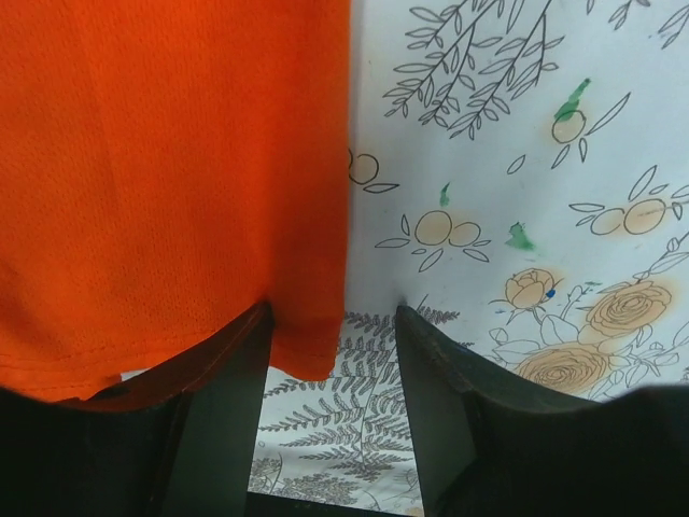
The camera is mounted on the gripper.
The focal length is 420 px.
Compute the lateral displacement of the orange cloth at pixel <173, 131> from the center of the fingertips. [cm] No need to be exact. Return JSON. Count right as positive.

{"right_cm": -4}

